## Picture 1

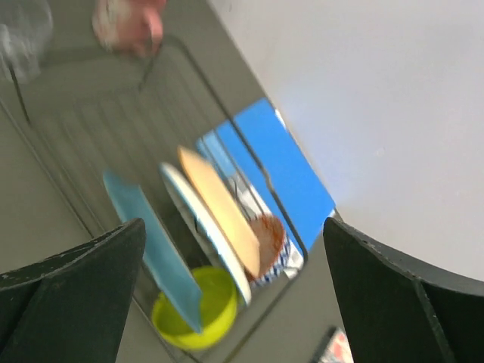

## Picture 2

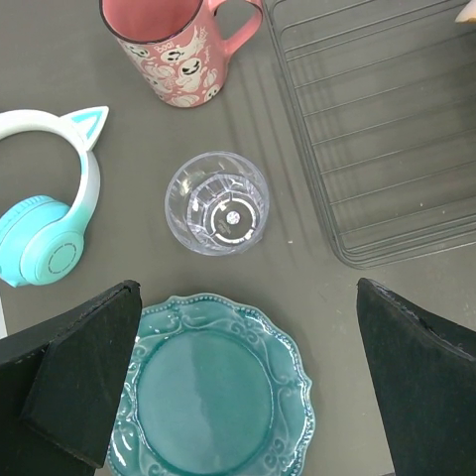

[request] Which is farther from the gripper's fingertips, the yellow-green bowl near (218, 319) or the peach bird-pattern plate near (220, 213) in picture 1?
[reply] yellow-green bowl
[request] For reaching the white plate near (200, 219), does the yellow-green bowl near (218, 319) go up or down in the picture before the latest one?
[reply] up
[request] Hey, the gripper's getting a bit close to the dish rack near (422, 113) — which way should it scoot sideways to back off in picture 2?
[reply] left
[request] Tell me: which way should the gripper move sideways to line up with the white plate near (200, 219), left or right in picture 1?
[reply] left
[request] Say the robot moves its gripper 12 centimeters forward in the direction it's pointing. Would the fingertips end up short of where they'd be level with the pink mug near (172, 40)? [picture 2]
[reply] Yep
